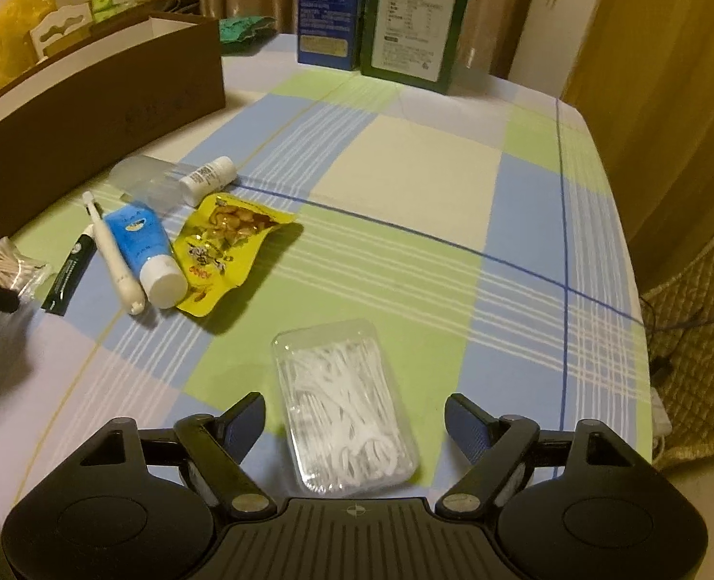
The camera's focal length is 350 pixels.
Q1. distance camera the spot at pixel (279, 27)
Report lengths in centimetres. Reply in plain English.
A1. The spot at pixel (279, 27) is at a depth of 123 cm.

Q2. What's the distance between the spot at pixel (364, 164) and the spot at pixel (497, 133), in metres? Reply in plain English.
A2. In the real scene, the spot at pixel (364, 164) and the spot at pixel (497, 133) are separated by 0.19 m, point to point.

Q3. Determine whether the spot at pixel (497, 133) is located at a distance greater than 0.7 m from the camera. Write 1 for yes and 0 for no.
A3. 0

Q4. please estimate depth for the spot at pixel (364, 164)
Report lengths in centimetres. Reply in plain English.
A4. Along the camera's viewing axis, the spot at pixel (364, 164) is 32 cm out.

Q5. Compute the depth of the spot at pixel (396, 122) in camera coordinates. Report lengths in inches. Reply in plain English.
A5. The spot at pixel (396, 122) is at a depth of 14 in.

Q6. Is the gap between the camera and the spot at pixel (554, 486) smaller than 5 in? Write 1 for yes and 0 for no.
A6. 1

